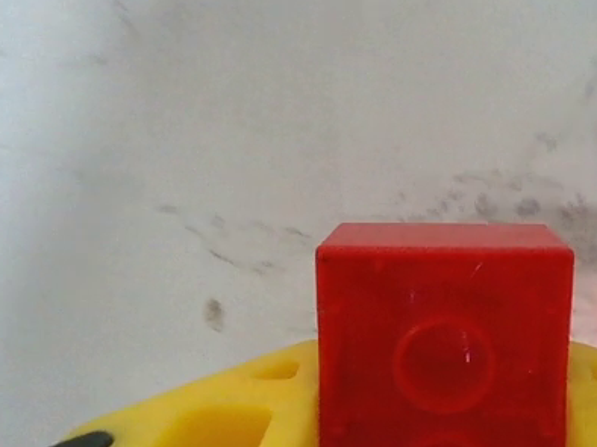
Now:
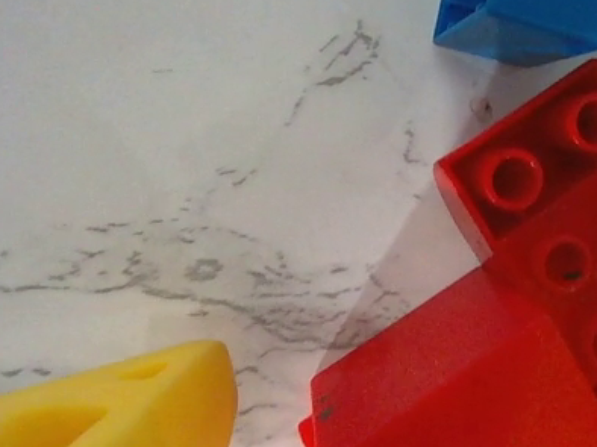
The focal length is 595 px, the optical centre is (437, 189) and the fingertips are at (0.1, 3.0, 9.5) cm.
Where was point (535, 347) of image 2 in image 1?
out of view
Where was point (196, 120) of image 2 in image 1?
[521, 101]
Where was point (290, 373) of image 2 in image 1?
[587, 286]
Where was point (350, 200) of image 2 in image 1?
out of view
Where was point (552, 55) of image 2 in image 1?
out of view
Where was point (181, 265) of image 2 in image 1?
[511, 204]
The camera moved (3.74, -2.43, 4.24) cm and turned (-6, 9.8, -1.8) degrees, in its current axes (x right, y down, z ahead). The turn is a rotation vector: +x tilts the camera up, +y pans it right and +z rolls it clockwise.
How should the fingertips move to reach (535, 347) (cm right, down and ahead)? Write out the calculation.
Match in image 1: out of view, so can't triangulate
Estimated depth: about 8.5 cm
Right of the camera = (x - centre x) * depth / focal length = (535 - 437) * 8.5 / 595 = 1.4 cm
Down from the camera = (y - centre y) * depth / focal length = (347 - 189) * 8.5 / 595 = 2.3 cm
From the fingertips = (right, down, depth) - fingertips = (1.4, 2.3, 8.5) - (0.1, 3.0, 9.5) = (1.3, -0.7, -1.0) cm
If I closed now, would that point be between the fingertips? maybe
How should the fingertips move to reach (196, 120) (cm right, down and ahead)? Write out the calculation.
Match in image 1: (521, 101)
Lens distortion: small
Corrected for the turn = (521, 101) rotated by (6, -9.8, 1.8) degrees = (423, 38)
Parallax in x = 423 - 196 = 227 px
Pixels from centre = 423 - 437 = -14 px
Depth = (focal length * move right - pixels from centre * move ahead) / parallax = (595 * 3.74 - (-14) * 4.24) / 227 = (2225.3 - (-59.36)) / 227 = 2284.66 / 227 = 10.1 cm
Right of the camera = (x - centre x) * depth / focal length = (196 - 437) * 10.1 / 595 = -4.1 cm
Down from the camera = (y - centre y) * depth / focal length = (120 - 189) * 10.1 / 595 = -1.2 cm
From the fingertips = (right, down, depth) - fingertips = (-4.1, -1.2, 10.1) - (0.1, 3.0, 9.5) = (-4.2, -4.2, 0.6) cm
If I closed now, would that point be between the fingertips? no
